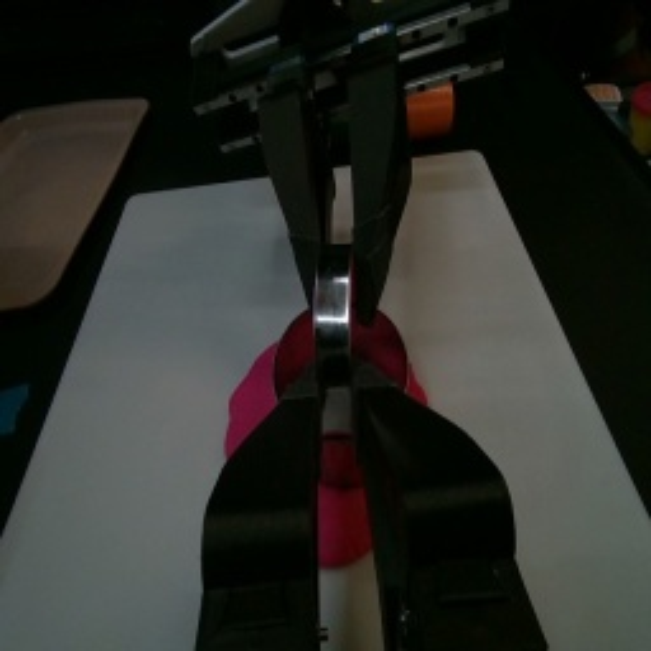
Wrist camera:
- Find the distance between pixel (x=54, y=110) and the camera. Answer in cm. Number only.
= 33.9
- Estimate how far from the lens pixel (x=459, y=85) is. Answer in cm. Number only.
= 31.5
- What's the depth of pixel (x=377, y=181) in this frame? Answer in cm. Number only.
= 14.5
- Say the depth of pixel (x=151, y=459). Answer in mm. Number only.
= 173
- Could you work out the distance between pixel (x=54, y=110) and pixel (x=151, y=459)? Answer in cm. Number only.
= 29.4
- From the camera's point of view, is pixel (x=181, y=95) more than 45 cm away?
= No.
